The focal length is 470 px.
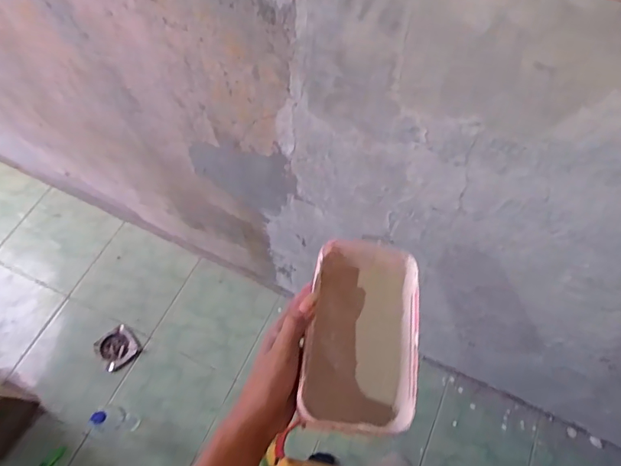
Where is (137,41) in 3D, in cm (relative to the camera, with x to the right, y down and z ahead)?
(-26.4, -29.5, 72.7)

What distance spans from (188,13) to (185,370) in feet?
3.641

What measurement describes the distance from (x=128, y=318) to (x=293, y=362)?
1.189 m

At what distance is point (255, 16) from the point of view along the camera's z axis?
566 mm

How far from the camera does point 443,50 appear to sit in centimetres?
48.3

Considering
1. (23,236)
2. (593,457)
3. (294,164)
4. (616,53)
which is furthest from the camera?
(23,236)

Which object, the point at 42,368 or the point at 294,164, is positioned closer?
the point at 294,164

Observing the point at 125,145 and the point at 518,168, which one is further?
the point at 125,145

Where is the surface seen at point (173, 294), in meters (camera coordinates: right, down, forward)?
(-0.436, 0.196, 1.547)

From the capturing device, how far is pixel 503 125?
1.735ft

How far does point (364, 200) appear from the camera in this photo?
827 millimetres

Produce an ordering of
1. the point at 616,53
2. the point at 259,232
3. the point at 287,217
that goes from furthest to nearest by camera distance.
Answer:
the point at 259,232 → the point at 287,217 → the point at 616,53

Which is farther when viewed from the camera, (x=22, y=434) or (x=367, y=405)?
(x=22, y=434)

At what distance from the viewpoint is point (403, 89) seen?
55.7 cm

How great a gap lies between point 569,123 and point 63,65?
3.011ft

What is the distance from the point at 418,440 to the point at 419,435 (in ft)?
0.048

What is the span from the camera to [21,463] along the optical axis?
4.321ft

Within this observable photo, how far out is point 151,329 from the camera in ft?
4.849

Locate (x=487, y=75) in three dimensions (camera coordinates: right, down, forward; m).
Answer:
(0.190, -0.169, 0.480)

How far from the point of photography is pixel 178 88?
2.565ft

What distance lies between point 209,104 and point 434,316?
712 millimetres

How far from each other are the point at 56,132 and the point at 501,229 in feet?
4.007

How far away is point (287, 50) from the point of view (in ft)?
1.942
